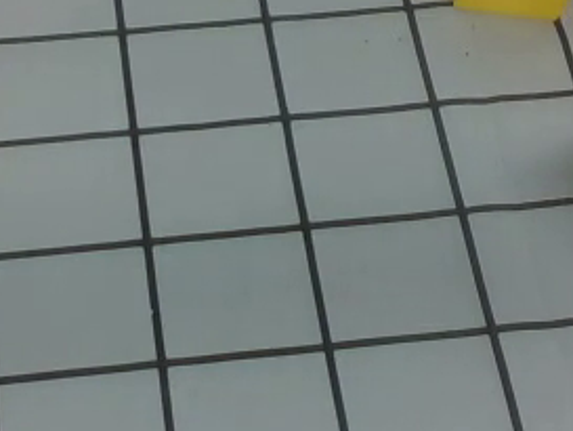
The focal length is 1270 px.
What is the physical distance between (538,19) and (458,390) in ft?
0.520

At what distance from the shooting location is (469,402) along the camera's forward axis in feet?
1.321

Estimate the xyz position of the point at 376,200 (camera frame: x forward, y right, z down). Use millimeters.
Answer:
(439, 31, -5)

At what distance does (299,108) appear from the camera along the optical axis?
1.501ft

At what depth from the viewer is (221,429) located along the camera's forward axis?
0.389 meters

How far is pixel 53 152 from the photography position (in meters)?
0.438

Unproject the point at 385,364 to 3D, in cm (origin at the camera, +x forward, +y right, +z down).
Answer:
(40.7, 3.1, 4.7)

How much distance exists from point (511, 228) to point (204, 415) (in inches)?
4.93

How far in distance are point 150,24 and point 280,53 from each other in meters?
0.049

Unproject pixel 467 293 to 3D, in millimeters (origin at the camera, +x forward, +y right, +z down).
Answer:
(423, 59, 26)

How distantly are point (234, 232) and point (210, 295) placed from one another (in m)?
0.025

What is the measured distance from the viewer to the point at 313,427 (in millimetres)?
392

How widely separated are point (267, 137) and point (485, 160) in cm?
7.7

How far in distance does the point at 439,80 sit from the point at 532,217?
64 mm

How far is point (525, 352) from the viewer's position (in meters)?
0.414

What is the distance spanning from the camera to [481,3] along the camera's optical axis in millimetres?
484

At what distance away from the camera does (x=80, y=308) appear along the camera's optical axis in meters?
0.406

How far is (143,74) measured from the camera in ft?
1.506
